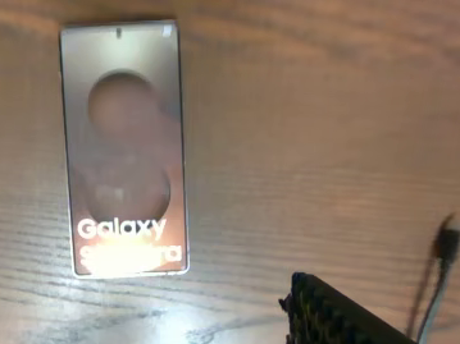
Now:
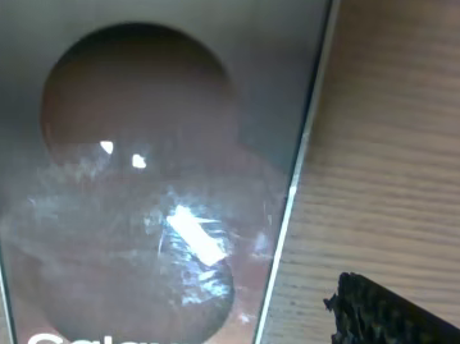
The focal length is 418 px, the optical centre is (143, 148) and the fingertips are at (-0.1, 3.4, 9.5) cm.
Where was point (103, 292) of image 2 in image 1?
[113, 192]
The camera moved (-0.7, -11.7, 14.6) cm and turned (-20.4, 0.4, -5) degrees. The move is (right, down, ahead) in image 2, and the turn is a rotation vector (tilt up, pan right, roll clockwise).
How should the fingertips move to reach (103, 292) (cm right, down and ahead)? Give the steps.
In image 1: (113, 192)
Lens distortion: small
Corrected for the turn = (113, 192) rotated by (20.4, -0.4, 5) degrees = (112, 38)
Parallax in y = 38 - 292 = -254 px
Pixels from centre = 38 - 148 = -110 px
Depth = (focal length * move down - pixels from centre * move ahead) / parallax = (418 * (-11.7) - (-110) * 14.6) / (-254) = (-4890.6 - (-1606)) / (-254) = -3284.6 / (-254) = 12.9 cm
Right of the camera = (x - centre x) * depth / focal length = (103 - 143) * 12.9 / 418 = -1.2 cm
Down from the camera = (y - centre y) * depth / focal length = (292 - 148) * 12.9 / 418 = 4.4 cm
From the fingertips = (right, down, depth) - fingertips = (-1.2, 4.4, 12.9) - (-0.1, 3.4, 9.5) = (-1.1, 1.0, 3.4) cm
Would closing now pinch that exact spot? no
